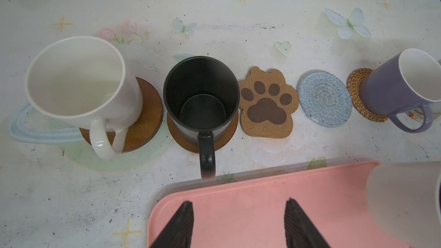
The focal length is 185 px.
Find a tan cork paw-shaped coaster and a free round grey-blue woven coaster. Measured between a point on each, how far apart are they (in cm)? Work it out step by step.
Tan cork paw-shaped coaster: pixel (267, 106), depth ~ 31.5 cm
Free round grey-blue woven coaster: pixel (324, 98), depth ~ 34.1 cm
Gap in the image plane ~ 10.9 cm
Depth gap = 34.1 - 31.5 = 2.6 cm
Straight-line distance = sqrt(gap in the image plane**2 + depth gap**2) = sqrt(10.9**2 + 2.6**2) = 11.2 cm
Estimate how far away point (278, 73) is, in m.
0.342
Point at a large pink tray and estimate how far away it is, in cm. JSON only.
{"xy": [240, 247], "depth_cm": 24.7}
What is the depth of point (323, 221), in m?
0.276
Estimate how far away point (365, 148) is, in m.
0.330
